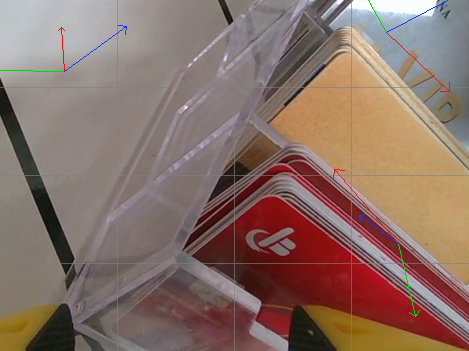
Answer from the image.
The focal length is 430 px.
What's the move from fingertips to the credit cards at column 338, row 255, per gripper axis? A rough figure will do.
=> Right 3 cm, up 2 cm and forward 0 cm
